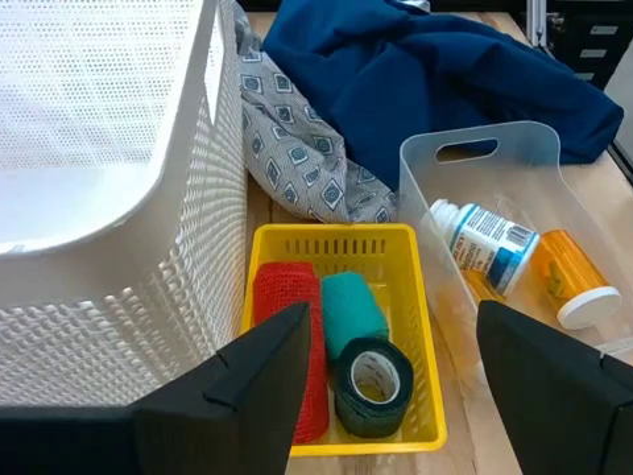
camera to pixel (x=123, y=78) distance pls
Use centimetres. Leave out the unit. 35.4
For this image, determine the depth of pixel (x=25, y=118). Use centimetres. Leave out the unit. 37.0
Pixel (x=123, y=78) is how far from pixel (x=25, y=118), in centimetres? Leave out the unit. 8.9
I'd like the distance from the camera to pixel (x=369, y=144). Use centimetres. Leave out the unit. 36.8
